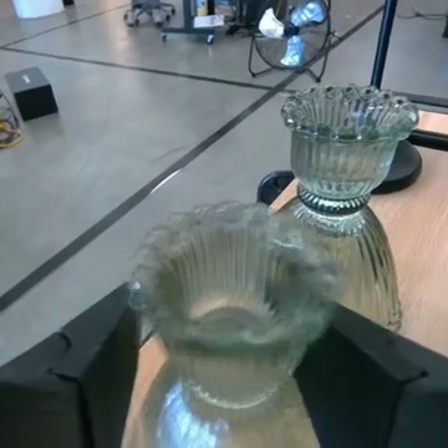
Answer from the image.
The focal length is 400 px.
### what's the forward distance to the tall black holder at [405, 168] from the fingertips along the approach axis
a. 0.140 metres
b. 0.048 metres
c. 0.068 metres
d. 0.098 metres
a.

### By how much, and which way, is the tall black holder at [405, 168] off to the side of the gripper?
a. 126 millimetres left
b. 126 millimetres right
b.

